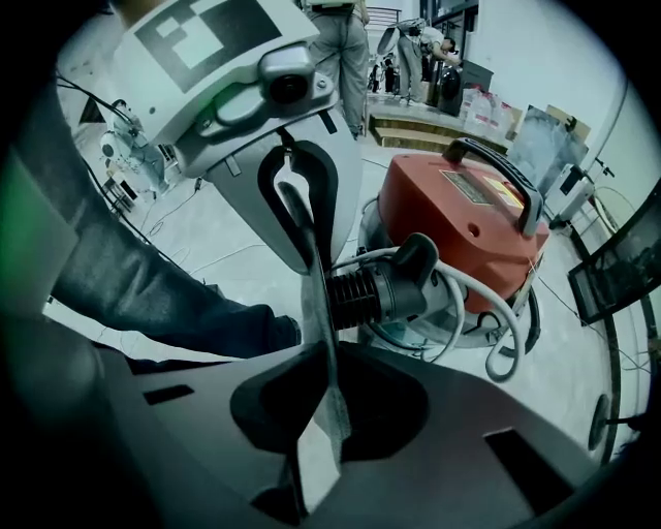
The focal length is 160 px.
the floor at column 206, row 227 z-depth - 32.9 in
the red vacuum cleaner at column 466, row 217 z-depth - 3.9 in
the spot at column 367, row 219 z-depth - 9.4 in
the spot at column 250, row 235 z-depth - 29.7 in
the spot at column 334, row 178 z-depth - 3.7 in
